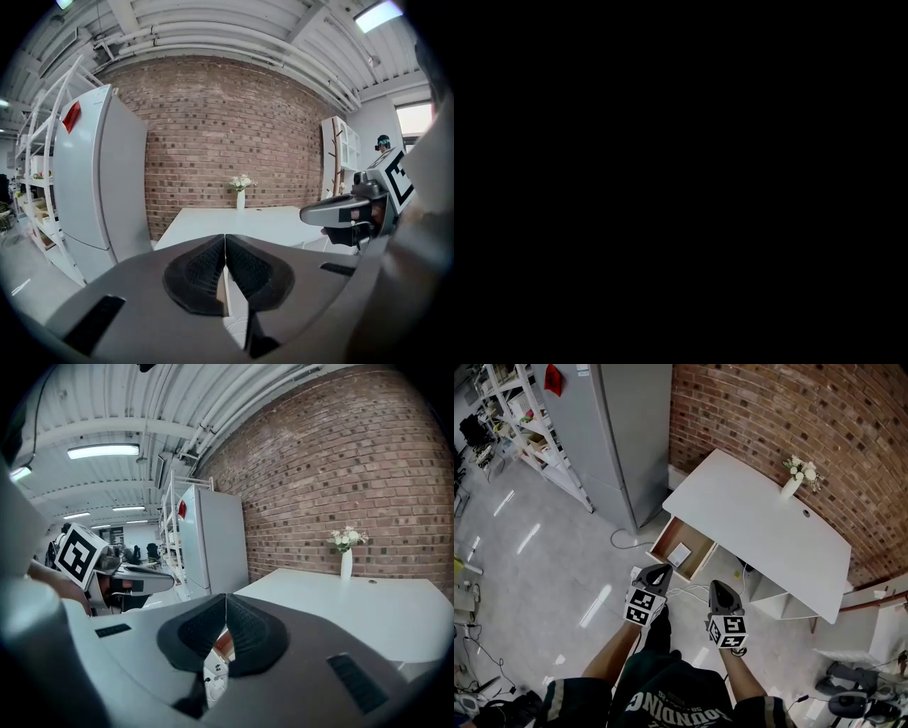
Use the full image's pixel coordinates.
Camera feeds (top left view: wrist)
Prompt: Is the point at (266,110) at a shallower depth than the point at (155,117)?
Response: no

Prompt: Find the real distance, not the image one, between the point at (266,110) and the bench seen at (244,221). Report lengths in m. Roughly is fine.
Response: Somewhere around 1.21 m.

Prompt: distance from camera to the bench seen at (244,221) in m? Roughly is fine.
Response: About 0.78 m from the camera.

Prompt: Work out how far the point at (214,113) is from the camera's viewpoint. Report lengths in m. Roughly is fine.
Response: Roughly 0.96 m.

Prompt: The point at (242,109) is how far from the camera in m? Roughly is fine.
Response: I'd estimate 1.01 m.

